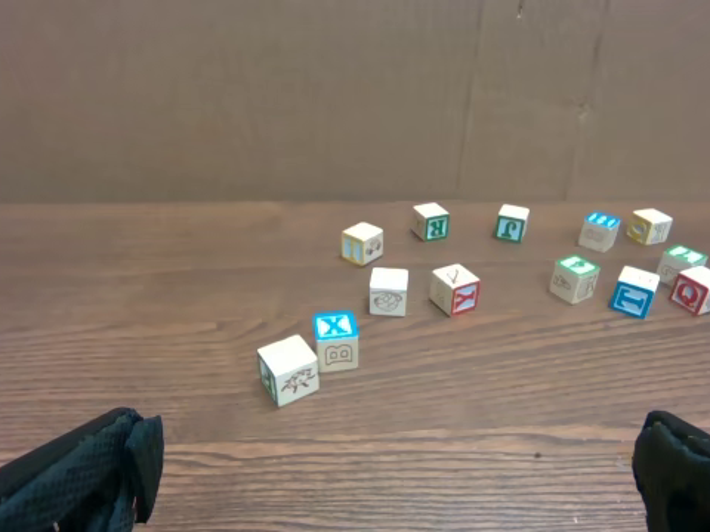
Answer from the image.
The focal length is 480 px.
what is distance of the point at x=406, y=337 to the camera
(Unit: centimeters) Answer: Maybe 38 cm.
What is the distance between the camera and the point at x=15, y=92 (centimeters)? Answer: That's 57 cm.
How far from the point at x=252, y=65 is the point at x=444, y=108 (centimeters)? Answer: About 23 cm.
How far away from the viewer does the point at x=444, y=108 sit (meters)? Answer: It's 0.57 m away.
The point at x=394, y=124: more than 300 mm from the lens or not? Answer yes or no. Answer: yes
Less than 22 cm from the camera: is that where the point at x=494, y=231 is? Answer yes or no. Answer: no
